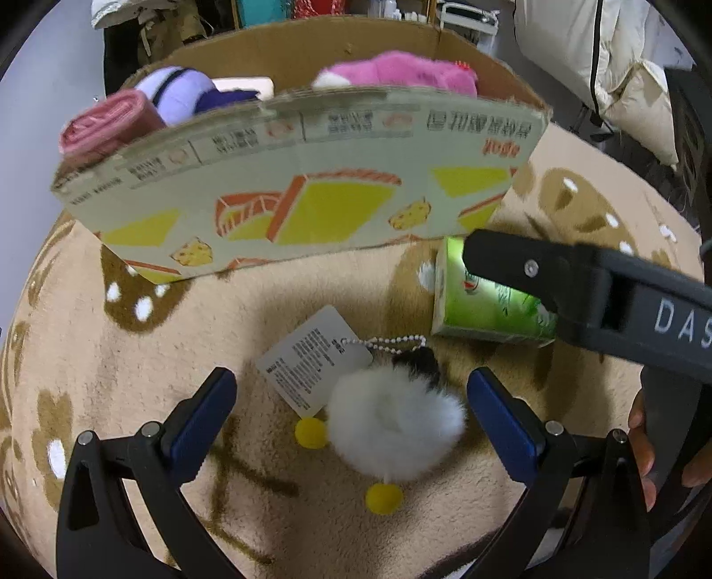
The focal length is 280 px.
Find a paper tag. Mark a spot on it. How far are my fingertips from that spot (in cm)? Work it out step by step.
Where the fingertips would meet: at (352, 362), depth ≈ 13.1 cm
Paper tag: at (313, 358), depth ≈ 13.8 cm
Forward = object depth - fingertip depth = 13.8 - 13.1 = 0.7 cm
Right of the fingertips ≈ -2.0 cm
Down from the fingertips ≈ 0.0 cm
Total distance = √(forward² + right² + down²) = √(0.7² + (-2.0)² + 0.0²) = 2.1 cm
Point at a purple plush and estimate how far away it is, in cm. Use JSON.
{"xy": [177, 91], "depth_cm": 9.2}
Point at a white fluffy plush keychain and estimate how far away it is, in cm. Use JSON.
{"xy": [394, 421], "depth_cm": 9.6}
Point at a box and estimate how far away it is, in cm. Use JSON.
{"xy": [302, 196], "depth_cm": 11.8}
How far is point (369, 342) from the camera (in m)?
0.146
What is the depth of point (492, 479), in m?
0.114
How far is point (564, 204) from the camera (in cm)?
20.8
